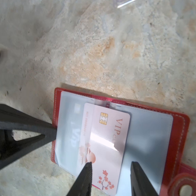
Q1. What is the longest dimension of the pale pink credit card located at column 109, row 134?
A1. About 3.4 inches

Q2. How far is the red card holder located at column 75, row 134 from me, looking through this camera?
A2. About 5.8 inches

